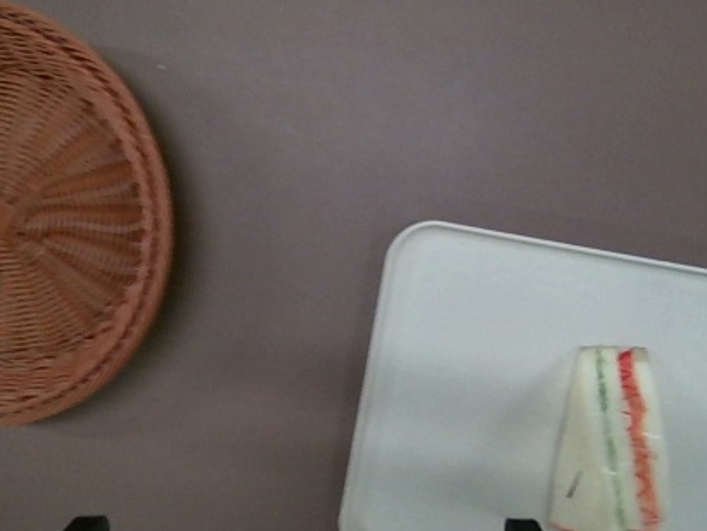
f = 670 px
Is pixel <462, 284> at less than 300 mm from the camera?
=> No.
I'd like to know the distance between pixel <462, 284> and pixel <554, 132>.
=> Around 125 mm.
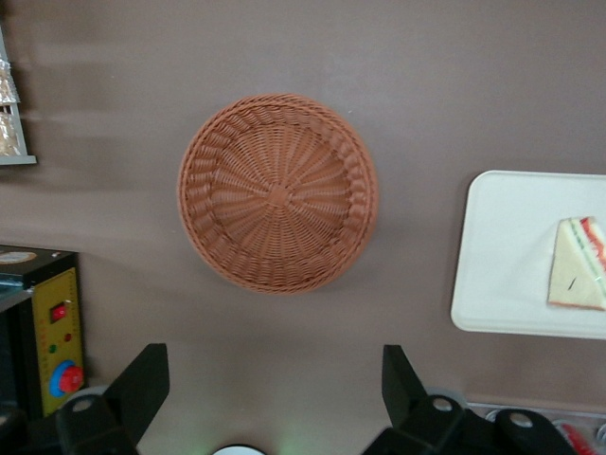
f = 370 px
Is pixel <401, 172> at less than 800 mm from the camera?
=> Yes.
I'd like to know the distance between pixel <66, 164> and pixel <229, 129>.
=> Around 289 mm.
